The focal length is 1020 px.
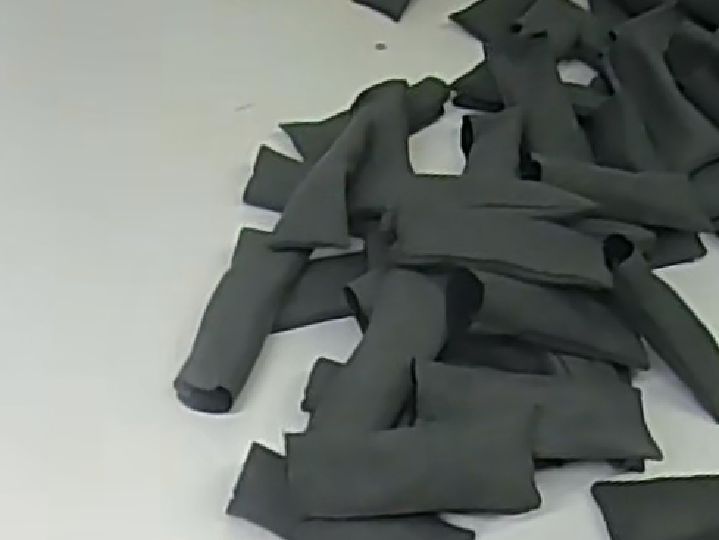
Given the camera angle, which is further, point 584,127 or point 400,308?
point 584,127

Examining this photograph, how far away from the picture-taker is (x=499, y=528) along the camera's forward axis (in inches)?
18.29

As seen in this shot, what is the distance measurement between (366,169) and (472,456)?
0.197 m

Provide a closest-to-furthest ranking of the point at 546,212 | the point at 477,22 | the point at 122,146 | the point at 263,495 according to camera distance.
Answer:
1. the point at 263,495
2. the point at 546,212
3. the point at 122,146
4. the point at 477,22

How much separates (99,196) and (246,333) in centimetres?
15.8

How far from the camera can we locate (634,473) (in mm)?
487

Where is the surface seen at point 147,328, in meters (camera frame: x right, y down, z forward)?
(-0.110, 0.031, 0.526)

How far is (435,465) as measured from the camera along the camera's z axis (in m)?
0.428

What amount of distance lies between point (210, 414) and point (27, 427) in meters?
0.087

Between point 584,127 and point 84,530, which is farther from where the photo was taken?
point 584,127

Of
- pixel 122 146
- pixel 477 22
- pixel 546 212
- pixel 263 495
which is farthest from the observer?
pixel 477 22

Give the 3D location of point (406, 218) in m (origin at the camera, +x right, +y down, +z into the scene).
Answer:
(0.023, -0.025, 0.491)

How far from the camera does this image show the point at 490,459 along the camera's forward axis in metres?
0.430

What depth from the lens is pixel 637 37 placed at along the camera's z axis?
2.113ft

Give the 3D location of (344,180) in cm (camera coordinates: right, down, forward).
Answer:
(-0.8, -4.7, 53.2)

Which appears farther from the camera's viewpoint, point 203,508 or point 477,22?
point 477,22

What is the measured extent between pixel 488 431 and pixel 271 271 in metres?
0.148

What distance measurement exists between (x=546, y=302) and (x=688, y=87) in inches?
8.47

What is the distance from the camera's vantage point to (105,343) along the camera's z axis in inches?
20.43

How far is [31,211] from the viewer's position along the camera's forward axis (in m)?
0.580

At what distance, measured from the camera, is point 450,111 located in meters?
0.658

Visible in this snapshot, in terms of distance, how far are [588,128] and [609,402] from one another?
0.219m

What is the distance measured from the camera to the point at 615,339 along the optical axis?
493 millimetres
